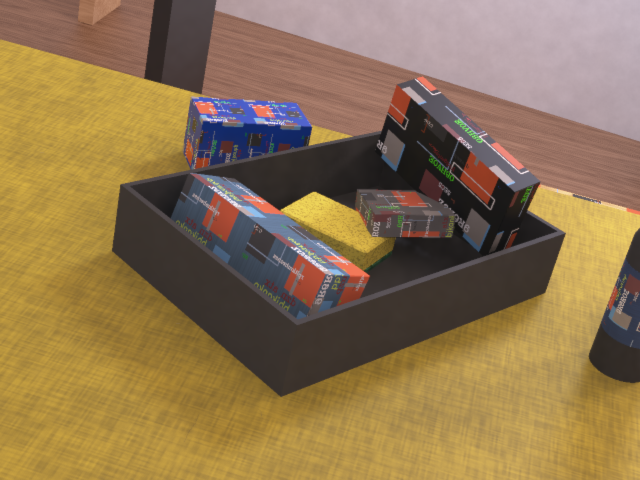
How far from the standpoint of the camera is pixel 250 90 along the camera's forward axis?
351.7 centimetres

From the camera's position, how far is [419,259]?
48.66 inches

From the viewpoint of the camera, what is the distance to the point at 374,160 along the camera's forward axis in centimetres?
134.4

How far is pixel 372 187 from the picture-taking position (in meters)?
1.367

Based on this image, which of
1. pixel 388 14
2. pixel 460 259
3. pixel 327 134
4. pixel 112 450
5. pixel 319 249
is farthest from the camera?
pixel 388 14

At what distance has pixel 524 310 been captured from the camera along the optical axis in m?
1.192

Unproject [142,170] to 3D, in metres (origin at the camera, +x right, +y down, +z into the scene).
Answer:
(-0.200, -0.078, 1.295)

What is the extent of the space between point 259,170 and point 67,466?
0.449 m

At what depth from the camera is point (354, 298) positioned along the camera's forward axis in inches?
41.08

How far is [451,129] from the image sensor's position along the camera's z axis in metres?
1.189

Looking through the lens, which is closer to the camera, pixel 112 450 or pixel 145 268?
pixel 112 450

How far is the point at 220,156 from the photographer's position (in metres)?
1.301

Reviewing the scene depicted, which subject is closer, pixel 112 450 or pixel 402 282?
pixel 112 450

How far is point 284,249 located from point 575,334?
33.7 cm

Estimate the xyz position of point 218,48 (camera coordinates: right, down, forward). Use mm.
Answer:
(-334, -629, 3774)

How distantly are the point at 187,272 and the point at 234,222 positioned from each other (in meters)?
0.066

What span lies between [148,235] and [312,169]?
0.258m
